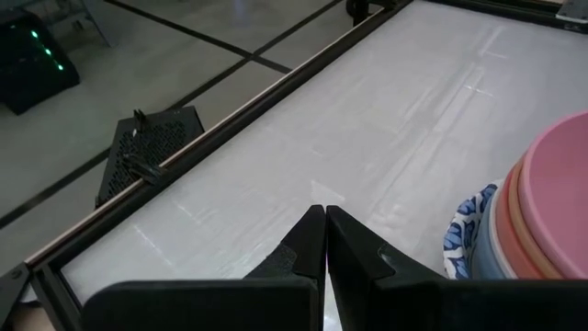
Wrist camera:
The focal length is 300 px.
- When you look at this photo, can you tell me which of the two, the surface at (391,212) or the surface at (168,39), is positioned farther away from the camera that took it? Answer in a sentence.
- The surface at (168,39) lies farther out.
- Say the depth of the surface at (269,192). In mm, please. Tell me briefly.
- Around 379 mm.
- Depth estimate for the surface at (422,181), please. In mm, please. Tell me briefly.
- Estimated at 369 mm.
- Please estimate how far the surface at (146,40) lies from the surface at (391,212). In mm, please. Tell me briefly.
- 2332 mm
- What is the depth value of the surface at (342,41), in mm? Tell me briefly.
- About 568 mm.
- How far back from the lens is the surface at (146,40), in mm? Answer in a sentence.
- I'd say 2107 mm.
